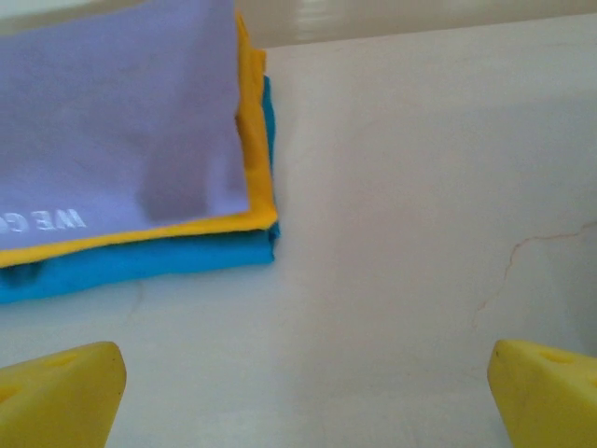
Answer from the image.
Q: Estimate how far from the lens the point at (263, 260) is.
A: It's 8.0 inches away.
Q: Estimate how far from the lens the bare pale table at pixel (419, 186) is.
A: It's 9.7 inches away.
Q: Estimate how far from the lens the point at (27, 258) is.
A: It's 6.7 inches away.
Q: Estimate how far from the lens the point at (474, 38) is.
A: It's 15.0 inches away.
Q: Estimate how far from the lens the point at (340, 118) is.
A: It's 12.0 inches away.
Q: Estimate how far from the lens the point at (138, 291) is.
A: It's 8.2 inches away.
